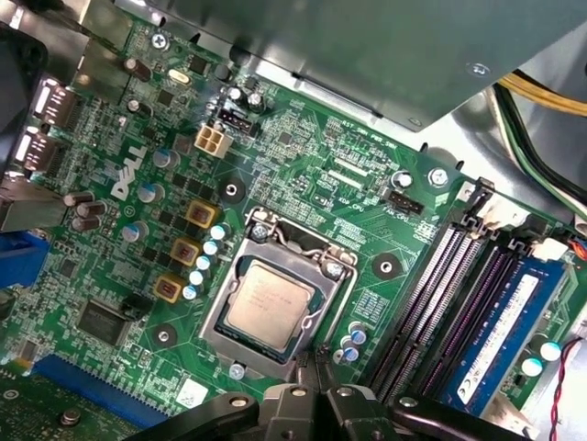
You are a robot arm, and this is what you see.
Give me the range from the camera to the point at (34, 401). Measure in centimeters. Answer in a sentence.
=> The camera sees the point at (34, 401) at a depth of 14.8 cm.
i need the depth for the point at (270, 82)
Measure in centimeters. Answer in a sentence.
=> The distance between the lens and the point at (270, 82) is 15.6 cm.
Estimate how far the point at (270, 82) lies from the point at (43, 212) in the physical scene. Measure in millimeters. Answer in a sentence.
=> The distance of the point at (43, 212) from the point at (270, 82) is about 113 mm.
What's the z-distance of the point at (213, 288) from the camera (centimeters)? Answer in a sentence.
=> In this image, the depth of the point at (213, 288) is roughly 16.3 cm.
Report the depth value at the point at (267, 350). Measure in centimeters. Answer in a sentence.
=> In camera coordinates, the point at (267, 350) has a depth of 16.2 cm.
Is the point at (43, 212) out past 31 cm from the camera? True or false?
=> False.
